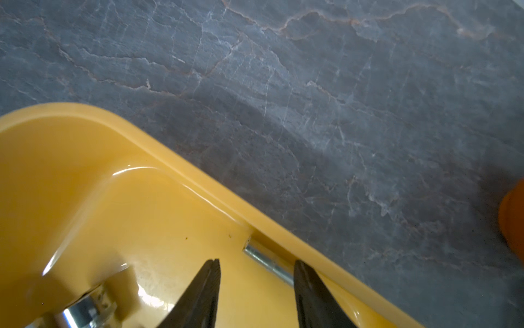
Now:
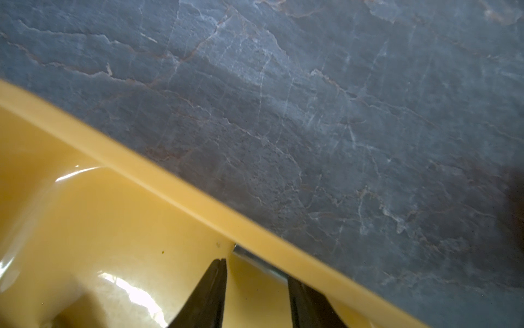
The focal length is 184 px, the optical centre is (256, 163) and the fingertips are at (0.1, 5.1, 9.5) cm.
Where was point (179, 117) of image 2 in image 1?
[201, 120]
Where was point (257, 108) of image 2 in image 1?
[263, 112]
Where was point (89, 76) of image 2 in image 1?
[133, 89]
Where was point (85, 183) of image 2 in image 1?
[131, 178]
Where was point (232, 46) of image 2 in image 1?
[243, 64]
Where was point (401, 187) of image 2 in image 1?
[384, 177]
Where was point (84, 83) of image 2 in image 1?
[129, 95]
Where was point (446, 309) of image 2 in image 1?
[426, 282]
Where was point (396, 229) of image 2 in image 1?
[380, 212]
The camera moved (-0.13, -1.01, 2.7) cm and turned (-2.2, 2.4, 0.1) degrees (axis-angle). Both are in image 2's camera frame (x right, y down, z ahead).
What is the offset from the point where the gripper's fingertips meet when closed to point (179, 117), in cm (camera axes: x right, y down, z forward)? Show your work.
Match in image 1: (201, 120)
Lens distortion: small
Corrected for the turn = (201, 120) rotated by (2.2, -2.4, -0.1) degrees = (192, 112)
Shift in x = 192 − 179 = 13 px
Pixels from centre = 192 − 256 = -64 px
Depth = (focal length × move right − pixels from centre × move ahead) / shift = (184 × (-0.13) − (-64) × 2.7) / 13 = (-23.92 − (-172.8)) / 13 = 148.88 / 13 = 11.5 cm
Right of the camera ≈ -4.8 cm
Down from the camera ≈ -2.7 cm
From the fingertips = (right, down, depth) − fingertips = (-4.8, -2.7, 11.5) − (0.1, 5.1, 9.5) = (-4.9, -7.8, 2.0) cm
Between the fingers? no
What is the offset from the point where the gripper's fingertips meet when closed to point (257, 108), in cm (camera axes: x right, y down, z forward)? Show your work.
Match in image 1: (263, 112)
Lens distortion: small
Corrected for the turn = (263, 112) rotated by (2.2, -2.4, -0.1) degrees = (255, 104)
Shift in y = 104 − 108 = -4 px, too small to triangulate
Depth ≈ 11.8 cm
Right of the camera ≈ 0.1 cm
Down from the camera ≈ -3.3 cm
From the fingertips = (right, down, depth) − fingertips = (0.1, -3.3, 11.8) − (0.1, 5.1, 9.5) = (0.0, -8.4, 2.3) cm
Between the fingers? no
